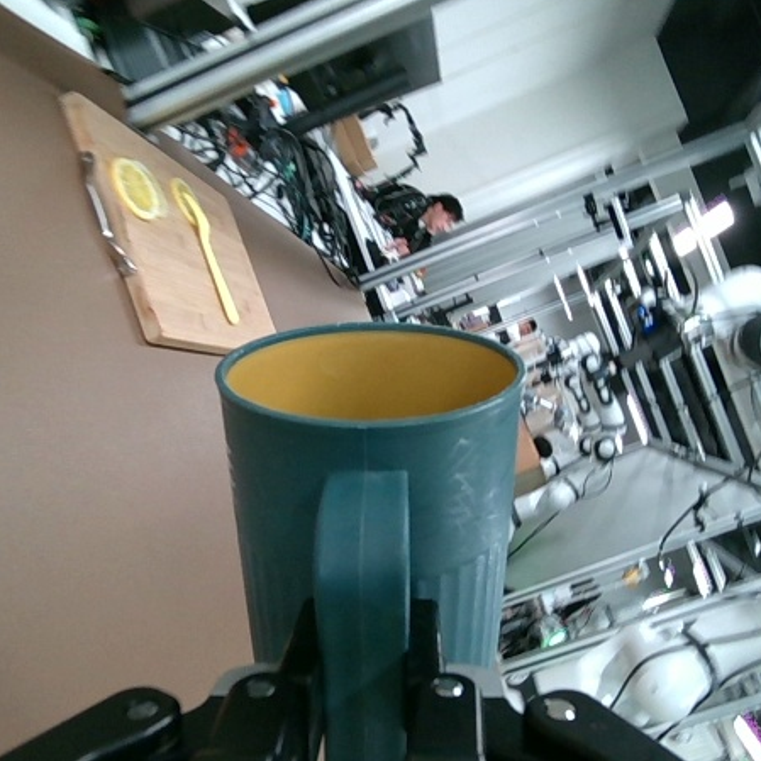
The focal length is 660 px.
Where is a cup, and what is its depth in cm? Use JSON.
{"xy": [373, 431], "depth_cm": 13.1}
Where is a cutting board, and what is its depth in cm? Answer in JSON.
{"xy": [173, 292], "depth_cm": 62.2}
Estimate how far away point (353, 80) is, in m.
1.336
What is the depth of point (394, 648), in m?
0.125
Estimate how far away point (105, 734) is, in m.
0.102
